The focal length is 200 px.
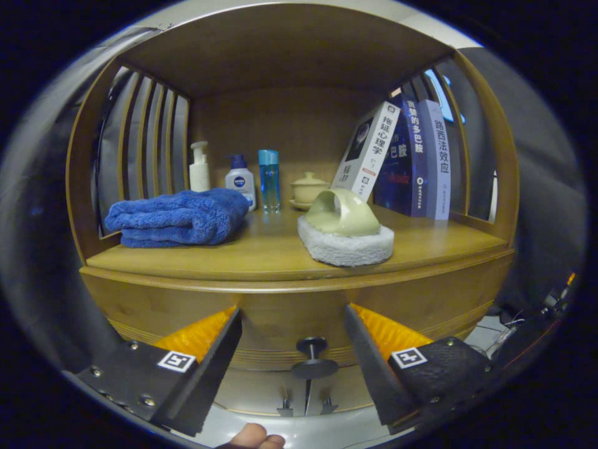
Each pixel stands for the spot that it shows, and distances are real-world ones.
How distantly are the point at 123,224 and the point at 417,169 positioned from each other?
0.440 metres

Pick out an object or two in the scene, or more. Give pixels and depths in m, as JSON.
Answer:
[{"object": "blue cap", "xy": [238, 161], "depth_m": 0.393}, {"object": "white pump bottle", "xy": [199, 167], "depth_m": 0.383}, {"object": "folded blue towel", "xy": [177, 217], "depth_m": 0.181}, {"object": "blue bottle", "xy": [269, 181], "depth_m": 0.388}, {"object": "lidded cup", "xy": [309, 189], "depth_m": 0.372}]

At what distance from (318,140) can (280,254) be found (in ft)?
1.267

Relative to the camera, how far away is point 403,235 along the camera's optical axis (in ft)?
0.722

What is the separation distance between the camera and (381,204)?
0.430 metres

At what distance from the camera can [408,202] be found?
0.323 meters

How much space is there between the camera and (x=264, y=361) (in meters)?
0.145

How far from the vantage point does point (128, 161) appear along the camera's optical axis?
0.219 meters

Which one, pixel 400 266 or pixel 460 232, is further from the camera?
pixel 460 232

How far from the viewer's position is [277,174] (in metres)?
0.390

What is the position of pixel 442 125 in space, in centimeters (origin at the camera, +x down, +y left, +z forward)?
(-20.2, -25.2, 24.8)

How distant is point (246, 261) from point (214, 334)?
79mm

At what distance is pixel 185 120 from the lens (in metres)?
0.383

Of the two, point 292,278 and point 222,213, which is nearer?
point 292,278

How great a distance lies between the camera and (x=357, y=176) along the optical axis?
0.307 m

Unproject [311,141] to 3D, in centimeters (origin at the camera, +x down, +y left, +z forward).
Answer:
(-22.9, -3.1, 45.2)

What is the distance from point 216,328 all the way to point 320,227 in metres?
0.122

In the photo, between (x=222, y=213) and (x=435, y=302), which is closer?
(x=435, y=302)
